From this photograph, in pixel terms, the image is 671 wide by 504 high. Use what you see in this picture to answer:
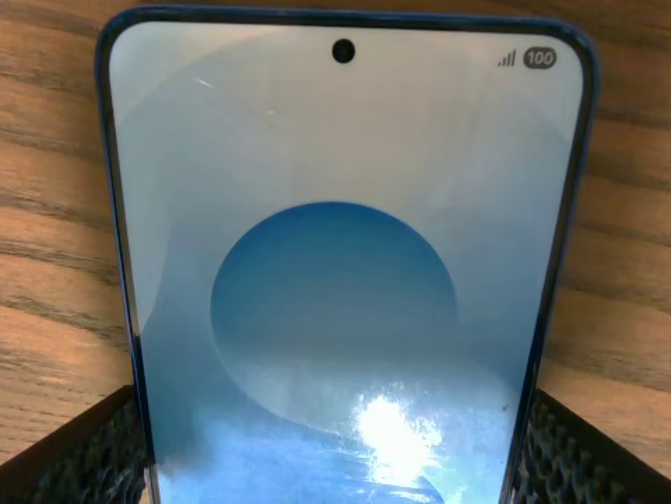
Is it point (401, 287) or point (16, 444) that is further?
point (16, 444)

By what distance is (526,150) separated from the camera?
0.226ft

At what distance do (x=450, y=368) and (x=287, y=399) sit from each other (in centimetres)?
3.1

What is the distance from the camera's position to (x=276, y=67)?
66mm

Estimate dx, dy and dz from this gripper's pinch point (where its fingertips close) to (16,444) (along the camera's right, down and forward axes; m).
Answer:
(-0.071, 0.009, 0.006)

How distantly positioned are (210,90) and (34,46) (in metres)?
0.033

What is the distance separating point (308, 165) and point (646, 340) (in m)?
0.077

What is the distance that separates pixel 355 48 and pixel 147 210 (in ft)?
0.135

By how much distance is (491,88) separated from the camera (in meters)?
0.066

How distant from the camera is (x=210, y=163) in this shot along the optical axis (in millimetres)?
71

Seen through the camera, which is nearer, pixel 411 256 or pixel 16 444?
pixel 411 256

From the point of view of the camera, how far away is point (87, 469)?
6.9cm

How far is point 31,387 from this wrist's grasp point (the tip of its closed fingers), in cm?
6.4

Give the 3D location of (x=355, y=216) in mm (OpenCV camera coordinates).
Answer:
(3, -6, 73)

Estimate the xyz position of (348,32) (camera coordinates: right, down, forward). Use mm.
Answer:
(2, -31, 64)

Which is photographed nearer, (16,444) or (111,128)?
(111,128)

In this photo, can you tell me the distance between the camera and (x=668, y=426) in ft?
0.320

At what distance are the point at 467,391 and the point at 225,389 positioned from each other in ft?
0.147

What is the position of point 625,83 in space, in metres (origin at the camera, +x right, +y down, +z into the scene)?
(0.048, -0.028, 0.075)

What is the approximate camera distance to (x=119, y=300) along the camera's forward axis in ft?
0.291

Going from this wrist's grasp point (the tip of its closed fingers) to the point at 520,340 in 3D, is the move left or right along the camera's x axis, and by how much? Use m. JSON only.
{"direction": "right", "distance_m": 0.033}

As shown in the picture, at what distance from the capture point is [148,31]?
0.212 feet

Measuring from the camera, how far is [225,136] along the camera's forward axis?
6.9 cm

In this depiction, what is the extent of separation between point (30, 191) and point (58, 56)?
0.080 feet
